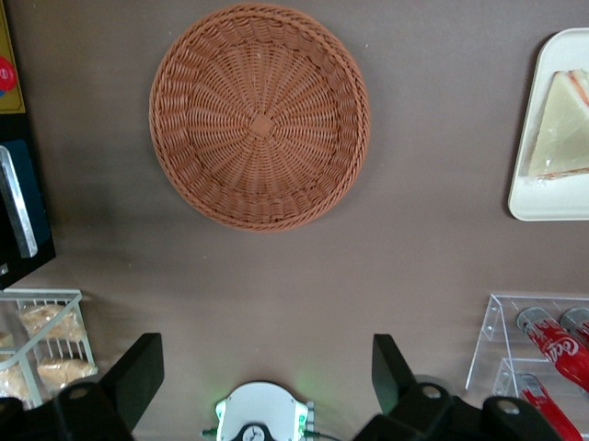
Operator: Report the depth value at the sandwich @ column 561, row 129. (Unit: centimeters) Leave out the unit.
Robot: 49.0
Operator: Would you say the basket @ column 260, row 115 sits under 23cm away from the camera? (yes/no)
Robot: No
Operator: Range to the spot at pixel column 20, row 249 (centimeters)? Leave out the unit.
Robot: 48.0
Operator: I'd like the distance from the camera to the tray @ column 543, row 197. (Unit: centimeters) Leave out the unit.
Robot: 54.3
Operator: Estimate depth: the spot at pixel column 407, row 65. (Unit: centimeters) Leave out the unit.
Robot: 48.4
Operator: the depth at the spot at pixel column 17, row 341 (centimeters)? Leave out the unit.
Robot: 66.8
